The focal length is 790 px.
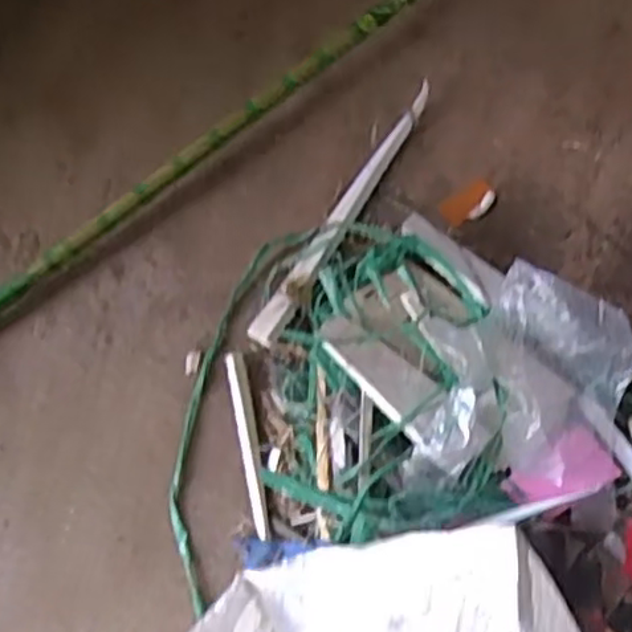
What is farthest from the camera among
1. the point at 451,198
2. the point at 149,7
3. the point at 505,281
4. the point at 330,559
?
the point at 149,7

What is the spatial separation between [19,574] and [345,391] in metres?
0.292

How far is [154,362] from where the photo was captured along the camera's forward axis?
0.687m

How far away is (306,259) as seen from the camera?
68.9cm

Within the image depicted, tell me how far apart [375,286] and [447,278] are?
0.061 m

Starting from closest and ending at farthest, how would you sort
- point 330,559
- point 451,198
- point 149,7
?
point 330,559
point 451,198
point 149,7

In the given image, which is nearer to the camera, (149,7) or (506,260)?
(506,260)

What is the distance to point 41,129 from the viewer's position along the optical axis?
2.406 feet

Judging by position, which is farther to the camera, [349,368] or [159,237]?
[159,237]

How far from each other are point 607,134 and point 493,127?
10.4 centimetres

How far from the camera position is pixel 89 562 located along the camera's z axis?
655 millimetres

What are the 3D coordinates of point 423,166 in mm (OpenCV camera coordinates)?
(97, -135, 705)

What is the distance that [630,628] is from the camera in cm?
57.3

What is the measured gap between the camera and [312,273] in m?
0.682

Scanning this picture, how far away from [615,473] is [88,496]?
42.3 cm

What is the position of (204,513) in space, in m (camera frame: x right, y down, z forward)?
(-0.088, 0.157, 0.652)

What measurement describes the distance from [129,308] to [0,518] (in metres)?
0.196

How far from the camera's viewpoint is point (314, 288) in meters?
0.681

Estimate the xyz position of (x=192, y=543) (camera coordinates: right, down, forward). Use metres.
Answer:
(-0.096, 0.180, 0.646)

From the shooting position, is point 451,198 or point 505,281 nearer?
point 505,281

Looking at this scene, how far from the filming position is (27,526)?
663 millimetres

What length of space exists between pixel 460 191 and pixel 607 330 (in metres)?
0.184

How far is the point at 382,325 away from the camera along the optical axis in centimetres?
65.8
